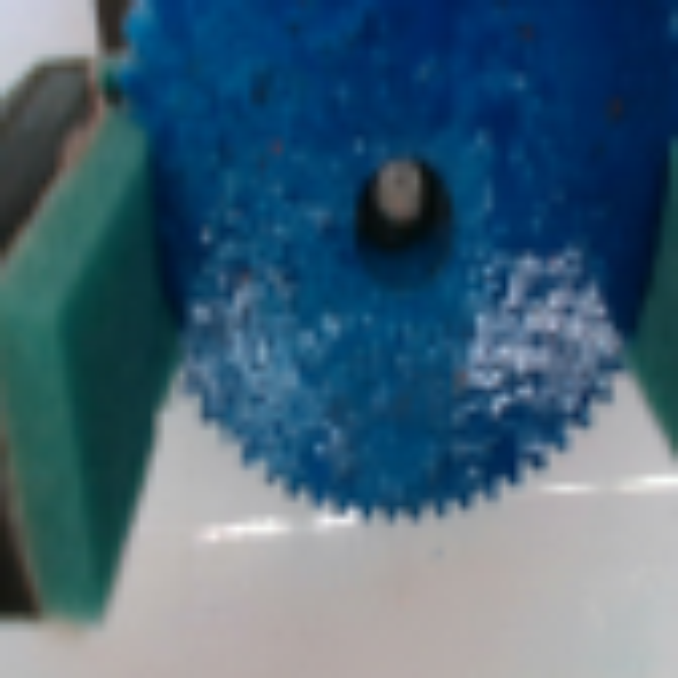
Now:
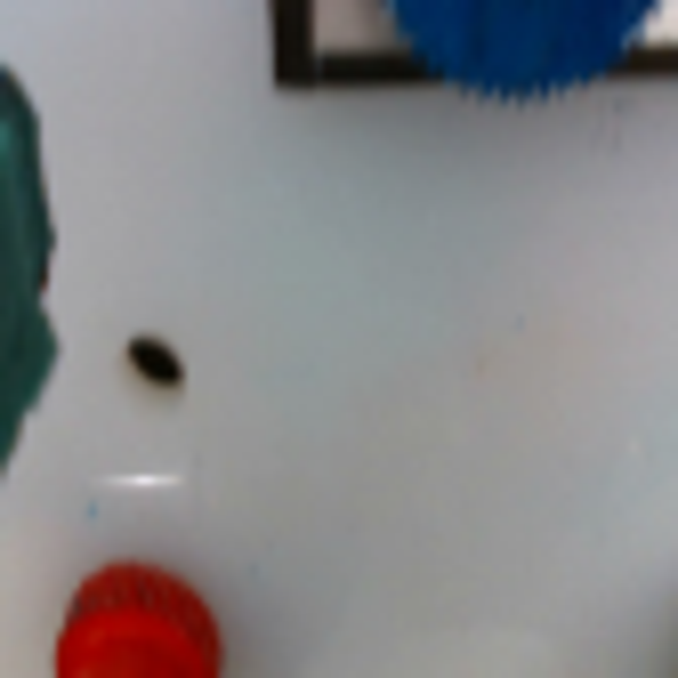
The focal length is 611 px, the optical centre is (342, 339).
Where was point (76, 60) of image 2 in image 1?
out of view
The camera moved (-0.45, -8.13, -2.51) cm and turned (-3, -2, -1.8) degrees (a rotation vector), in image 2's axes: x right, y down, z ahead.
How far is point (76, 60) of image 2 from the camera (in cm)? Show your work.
In image 1: out of view, so can't triangulate
Depth ~ 24.9 cm
